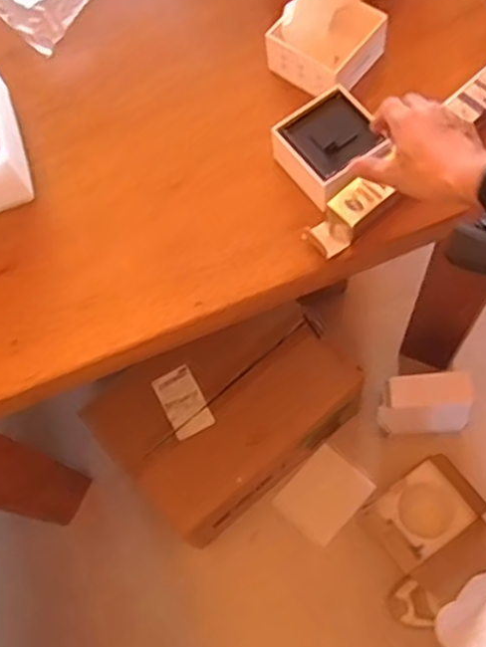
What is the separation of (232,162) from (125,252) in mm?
168

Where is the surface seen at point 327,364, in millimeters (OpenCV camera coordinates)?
(152, 76, 1195)

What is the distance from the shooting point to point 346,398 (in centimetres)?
120.3

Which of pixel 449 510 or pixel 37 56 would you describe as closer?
pixel 37 56

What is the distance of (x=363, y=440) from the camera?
140.6cm

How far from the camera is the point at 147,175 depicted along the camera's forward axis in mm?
822

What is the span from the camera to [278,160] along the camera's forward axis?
32.10 inches

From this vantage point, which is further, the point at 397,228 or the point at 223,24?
the point at 223,24

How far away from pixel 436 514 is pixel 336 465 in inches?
9.09

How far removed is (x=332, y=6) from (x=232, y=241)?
0.312 m

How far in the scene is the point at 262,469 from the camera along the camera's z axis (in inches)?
47.15

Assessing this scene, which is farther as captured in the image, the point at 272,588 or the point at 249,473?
the point at 272,588

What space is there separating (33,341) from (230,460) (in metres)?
0.531

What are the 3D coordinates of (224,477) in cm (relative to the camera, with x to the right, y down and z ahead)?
(-3.3, 28.0, 119.1)

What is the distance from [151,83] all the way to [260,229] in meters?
0.246

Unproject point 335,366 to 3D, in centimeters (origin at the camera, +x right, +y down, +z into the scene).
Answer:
(16.7, 8.0, 119.6)

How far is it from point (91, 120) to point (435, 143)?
17.66 inches

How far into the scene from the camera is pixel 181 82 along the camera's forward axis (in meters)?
0.869

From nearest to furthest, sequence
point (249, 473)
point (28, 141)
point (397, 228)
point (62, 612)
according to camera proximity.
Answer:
point (397, 228) < point (28, 141) < point (249, 473) < point (62, 612)

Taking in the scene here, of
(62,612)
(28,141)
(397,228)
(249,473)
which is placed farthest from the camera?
(62,612)

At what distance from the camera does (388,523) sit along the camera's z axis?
1274 mm

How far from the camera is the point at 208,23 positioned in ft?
2.995

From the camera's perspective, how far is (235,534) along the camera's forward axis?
4.618 feet
